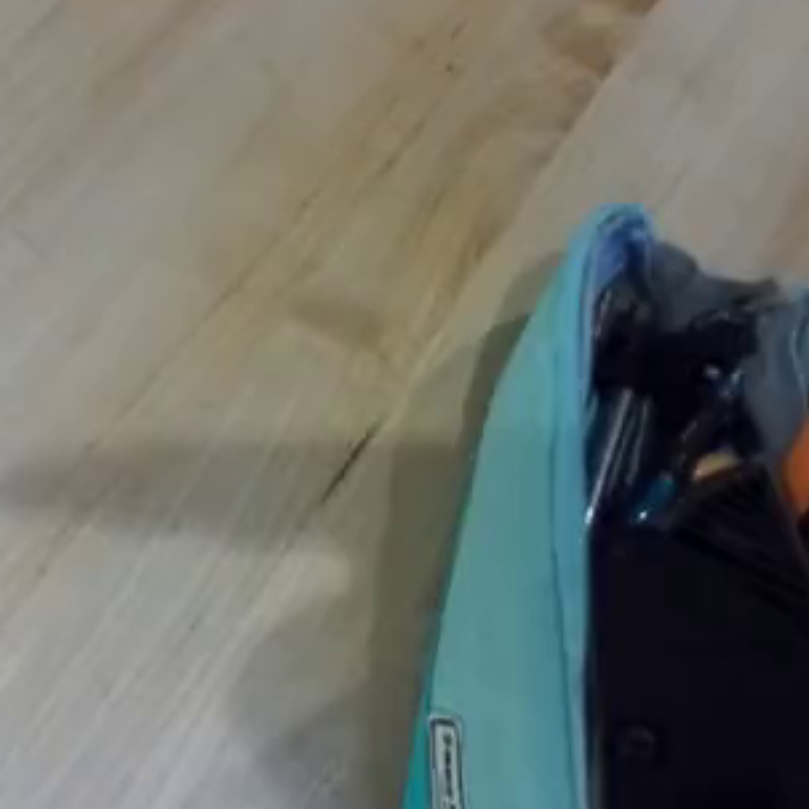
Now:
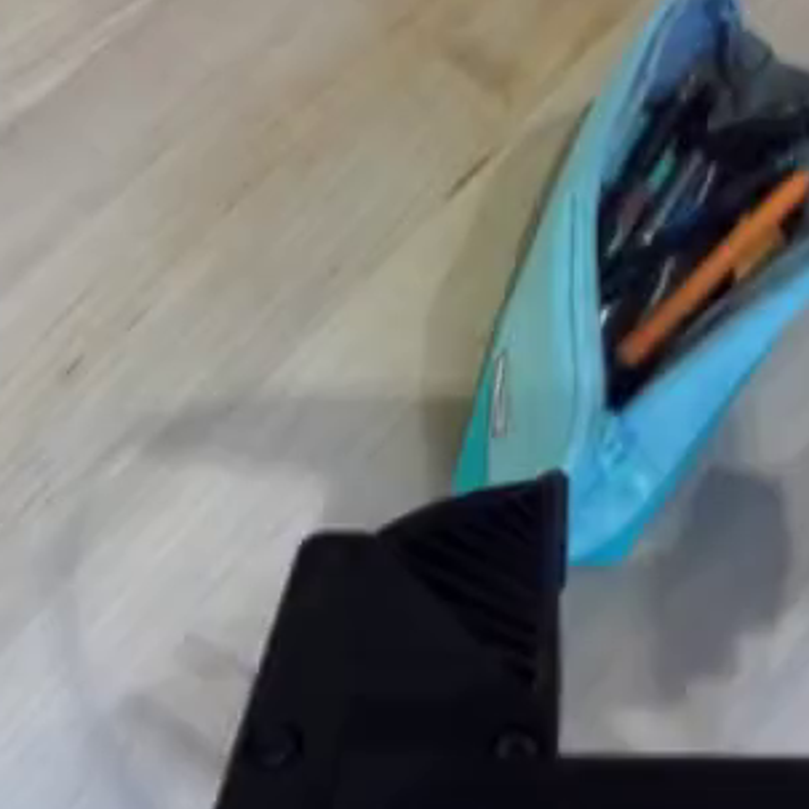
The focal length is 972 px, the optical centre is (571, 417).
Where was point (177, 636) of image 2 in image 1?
out of view
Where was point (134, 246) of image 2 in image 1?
out of view
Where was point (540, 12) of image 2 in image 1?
[405, 240]
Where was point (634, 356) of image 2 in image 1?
hidden
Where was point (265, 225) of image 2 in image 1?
[91, 581]
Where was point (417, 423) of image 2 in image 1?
[329, 797]
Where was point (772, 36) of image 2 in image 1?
[682, 218]
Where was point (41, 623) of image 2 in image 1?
out of view
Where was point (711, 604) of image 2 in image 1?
out of view
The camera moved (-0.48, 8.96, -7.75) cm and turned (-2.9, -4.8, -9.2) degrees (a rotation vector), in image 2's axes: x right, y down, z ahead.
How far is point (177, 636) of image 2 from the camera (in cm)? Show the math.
In image 1: out of view, so can't triangulate
Depth ≈ 36.7 cm
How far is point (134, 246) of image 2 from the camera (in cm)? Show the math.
In image 1: out of view, so can't triangulate
Depth ≈ 37.8 cm
